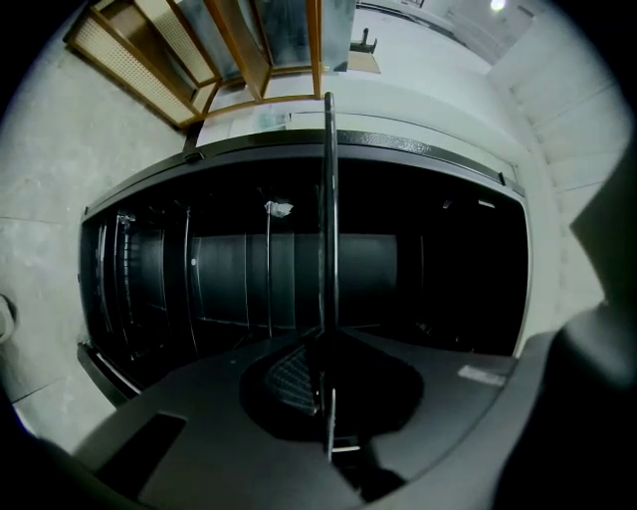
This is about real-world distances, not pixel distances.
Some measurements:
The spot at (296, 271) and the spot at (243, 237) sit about 7 inches from each other.
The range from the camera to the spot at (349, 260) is 17 inches.
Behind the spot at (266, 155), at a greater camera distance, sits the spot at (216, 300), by 12 inches.
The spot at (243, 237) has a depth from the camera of 17 inches.
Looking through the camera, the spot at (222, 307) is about 16 inches away.
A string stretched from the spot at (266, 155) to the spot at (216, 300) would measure 19 inches.
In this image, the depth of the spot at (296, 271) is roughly 16 inches.
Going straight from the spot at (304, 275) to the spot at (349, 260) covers 5 inches.
